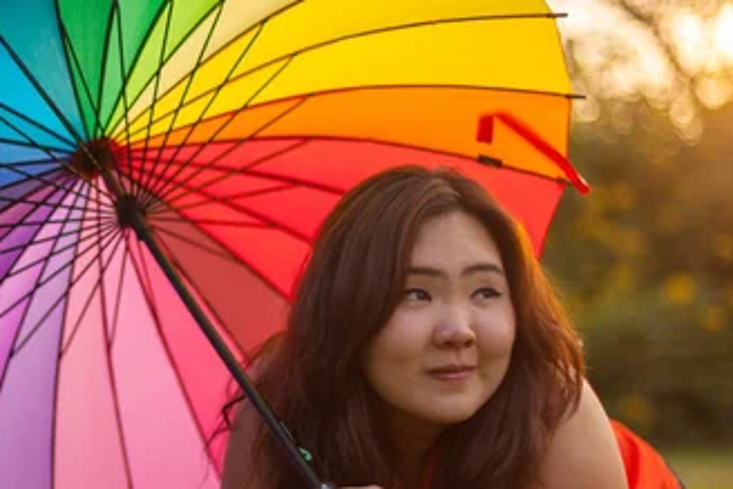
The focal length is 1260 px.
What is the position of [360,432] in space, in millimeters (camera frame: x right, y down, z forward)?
(-12, 400, 2680)

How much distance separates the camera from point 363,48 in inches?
123

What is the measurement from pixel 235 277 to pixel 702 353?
8145 millimetres

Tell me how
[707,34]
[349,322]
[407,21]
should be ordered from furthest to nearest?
1. [707,34]
2. [407,21]
3. [349,322]

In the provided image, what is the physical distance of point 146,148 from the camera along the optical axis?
2973mm

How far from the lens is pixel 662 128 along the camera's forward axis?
507 inches

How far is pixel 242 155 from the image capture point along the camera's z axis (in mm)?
3263

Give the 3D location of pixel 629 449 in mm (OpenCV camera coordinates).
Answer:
(711, 559, 3471)

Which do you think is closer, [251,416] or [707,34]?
[251,416]

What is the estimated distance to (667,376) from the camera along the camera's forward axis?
10887 mm

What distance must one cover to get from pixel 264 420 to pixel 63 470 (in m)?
0.96

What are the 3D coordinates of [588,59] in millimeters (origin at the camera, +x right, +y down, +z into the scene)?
(2891, -2421, 16756)

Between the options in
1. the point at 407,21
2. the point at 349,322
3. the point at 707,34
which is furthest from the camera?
the point at 707,34

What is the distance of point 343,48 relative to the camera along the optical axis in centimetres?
311

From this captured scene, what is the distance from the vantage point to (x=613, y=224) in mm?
12276

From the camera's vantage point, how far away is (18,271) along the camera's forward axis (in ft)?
10.4

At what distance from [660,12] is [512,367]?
15.0 meters

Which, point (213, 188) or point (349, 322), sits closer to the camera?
point (349, 322)

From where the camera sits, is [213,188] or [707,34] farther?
[707,34]

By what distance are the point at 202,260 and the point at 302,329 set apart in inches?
31.4

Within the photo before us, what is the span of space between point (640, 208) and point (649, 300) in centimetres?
136

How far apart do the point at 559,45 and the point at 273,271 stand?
0.96m

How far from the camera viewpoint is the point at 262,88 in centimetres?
310
